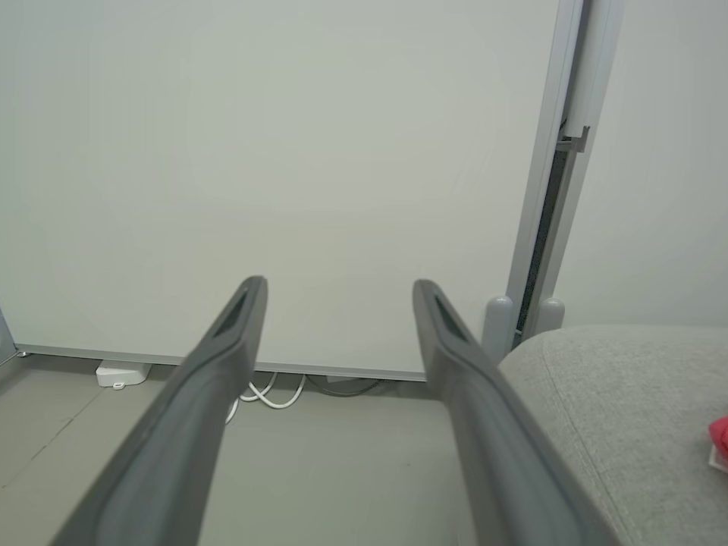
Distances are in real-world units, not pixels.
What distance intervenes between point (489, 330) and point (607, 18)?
0.457 m

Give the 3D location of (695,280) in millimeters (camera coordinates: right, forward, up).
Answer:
(510, 580, -11)

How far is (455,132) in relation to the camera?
0.512m

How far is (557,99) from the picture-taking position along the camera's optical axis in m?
0.492

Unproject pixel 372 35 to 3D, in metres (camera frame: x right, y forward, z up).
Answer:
(0.010, 0.467, 0.302)

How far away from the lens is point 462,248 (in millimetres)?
582

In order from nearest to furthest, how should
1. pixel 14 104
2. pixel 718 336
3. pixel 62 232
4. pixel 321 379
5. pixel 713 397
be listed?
pixel 713 397, pixel 718 336, pixel 14 104, pixel 62 232, pixel 321 379

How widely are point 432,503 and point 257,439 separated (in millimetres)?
298

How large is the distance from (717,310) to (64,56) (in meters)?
1.061

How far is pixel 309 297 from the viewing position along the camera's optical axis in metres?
0.628

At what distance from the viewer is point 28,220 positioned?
0.590 m

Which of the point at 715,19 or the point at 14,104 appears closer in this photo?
the point at 715,19

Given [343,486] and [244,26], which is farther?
[343,486]

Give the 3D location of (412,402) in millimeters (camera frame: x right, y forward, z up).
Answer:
(90, 722, -250)

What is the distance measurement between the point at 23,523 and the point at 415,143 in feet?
2.485

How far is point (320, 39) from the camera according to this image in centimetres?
47.0

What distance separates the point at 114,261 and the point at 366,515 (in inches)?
22.60

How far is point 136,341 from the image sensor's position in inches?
26.93

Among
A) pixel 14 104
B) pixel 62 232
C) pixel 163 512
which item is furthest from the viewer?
pixel 62 232

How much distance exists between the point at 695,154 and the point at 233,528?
80.6 centimetres

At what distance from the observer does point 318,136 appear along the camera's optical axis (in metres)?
0.520

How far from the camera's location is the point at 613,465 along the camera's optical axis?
0.213 meters

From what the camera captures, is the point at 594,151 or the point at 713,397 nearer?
the point at 713,397
